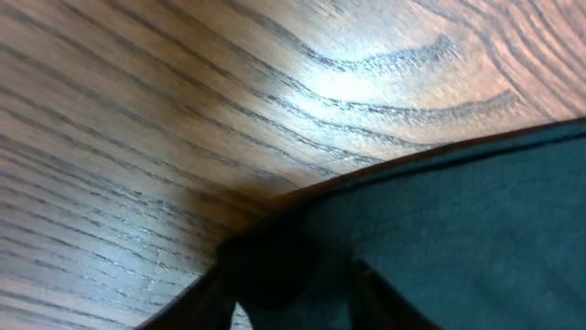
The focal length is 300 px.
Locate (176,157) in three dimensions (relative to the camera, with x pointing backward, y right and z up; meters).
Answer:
(-0.083, -0.033, 0.002)

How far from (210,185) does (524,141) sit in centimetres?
10.5

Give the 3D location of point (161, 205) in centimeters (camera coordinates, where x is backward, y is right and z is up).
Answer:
(-8.7, -3.9, -1.2)

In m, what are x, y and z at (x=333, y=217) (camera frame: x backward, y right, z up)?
(-0.094, 0.013, -0.016)

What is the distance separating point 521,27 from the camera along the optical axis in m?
0.090

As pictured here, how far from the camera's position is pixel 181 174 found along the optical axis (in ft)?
0.279

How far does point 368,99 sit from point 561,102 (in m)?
0.070

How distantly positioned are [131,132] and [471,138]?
10.4cm

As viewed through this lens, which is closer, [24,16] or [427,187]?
[24,16]

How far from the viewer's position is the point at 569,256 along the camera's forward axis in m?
0.118

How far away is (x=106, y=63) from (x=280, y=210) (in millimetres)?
61

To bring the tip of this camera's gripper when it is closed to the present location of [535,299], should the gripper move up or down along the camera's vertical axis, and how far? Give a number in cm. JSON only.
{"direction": "down", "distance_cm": 2.2}

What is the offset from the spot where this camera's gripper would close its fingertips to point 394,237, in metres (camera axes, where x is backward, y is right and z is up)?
(-0.004, 0.034, 0.010)

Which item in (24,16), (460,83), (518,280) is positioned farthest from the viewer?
(518,280)

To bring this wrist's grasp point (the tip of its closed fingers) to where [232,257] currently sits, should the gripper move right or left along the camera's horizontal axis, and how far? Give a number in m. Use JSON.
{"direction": "left", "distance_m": 0.019}

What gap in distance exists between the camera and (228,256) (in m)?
0.094

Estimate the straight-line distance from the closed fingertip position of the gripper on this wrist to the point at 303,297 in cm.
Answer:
1.2

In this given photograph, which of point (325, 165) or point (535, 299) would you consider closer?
point (325, 165)

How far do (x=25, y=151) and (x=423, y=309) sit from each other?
0.137m

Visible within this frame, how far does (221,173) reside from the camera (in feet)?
0.285

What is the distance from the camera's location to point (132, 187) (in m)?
0.084

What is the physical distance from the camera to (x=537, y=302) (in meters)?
0.125

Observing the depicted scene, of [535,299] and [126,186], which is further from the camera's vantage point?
[535,299]

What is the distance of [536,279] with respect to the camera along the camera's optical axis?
0.118m

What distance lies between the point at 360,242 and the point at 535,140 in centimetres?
7.0

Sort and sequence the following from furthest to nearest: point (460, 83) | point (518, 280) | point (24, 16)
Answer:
point (518, 280), point (460, 83), point (24, 16)

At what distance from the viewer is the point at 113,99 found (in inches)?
3.00
